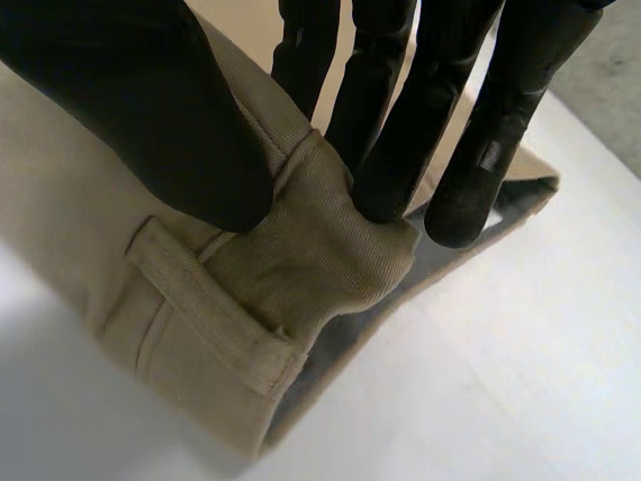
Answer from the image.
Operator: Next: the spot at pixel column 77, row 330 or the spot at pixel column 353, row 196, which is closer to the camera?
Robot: the spot at pixel column 353, row 196
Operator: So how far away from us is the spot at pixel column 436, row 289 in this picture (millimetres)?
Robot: approximately 224 mm
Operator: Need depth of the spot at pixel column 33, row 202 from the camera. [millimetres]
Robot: approximately 136 mm
